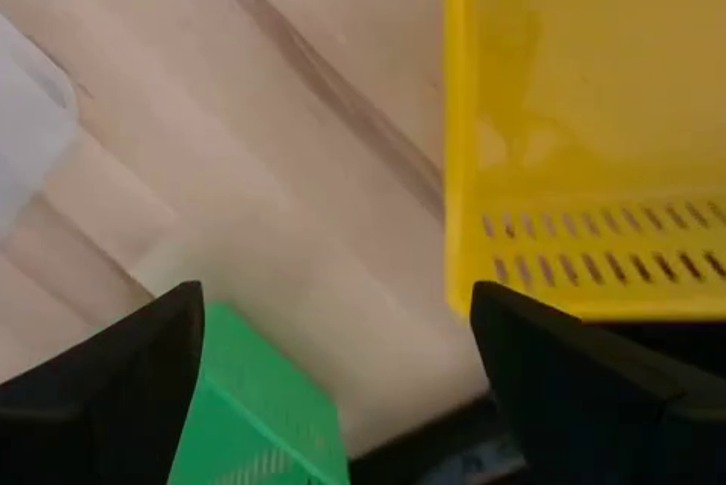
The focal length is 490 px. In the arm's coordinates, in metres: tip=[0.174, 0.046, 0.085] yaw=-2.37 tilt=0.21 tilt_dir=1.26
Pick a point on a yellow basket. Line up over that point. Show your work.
Yellow basket: pixel (617, 34)
Where the gripper would land: (370, 154)
Offset right in the picture ≈ 0.077 m
Offset up in the picture ≈ 0.048 m
Picture right, in the arm's axes = (cos(yaw), sin(yaw)) = (cos(-2.37), sin(-2.37)) = (-0.717, -0.697)
Picture up, in the arm's axes = (-sin(yaw), cos(yaw)) = (0.697, -0.717)
Move = offset right · picture right + offset up · picture up = 0.077 · (-0.717, -0.697) + 0.048 · (0.697, -0.717) = (-0.022, -0.088) m
New position = tip + move = (0.174, 0.046) + (-0.022, -0.088) = (0.152, -0.042) m
Distance to move = √((-0.022)² + (-0.088)²) = 0.091 m
Lined up to begin with (within 0.02 m)? 0.091 ≥ 0.02, so no
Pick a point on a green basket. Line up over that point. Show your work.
Green basket: pixel (274, 431)
Where the gripper would land: (370, 154)
Offset right in the picture ≈ -0.028 m
Offset up in the picture ≈ -0.097 m
Picture right, in the arm's axes = (cos(yaw), sin(yaw)) = (cos(-2.37), sin(-2.37)) = (-0.717, -0.697)
Picture up, in the arm's axes = (-sin(yaw), cos(yaw)) = (0.697, -0.717)
Move = offset right · picture right + offset up · picture up = -0.028 · (-0.717, -0.697) + (-0.097) · (0.697, -0.717) = (-0.048, 0.089) m
New position = tip + move = (0.174, 0.046) + (-0.048, 0.089) = (0.126, 0.135) m
Distance to move = √((-0.048)² + 0.089²) = 0.101 m
Lined up to begin with (within 0.02 m)? 0.101 ≥ 0.02, so no
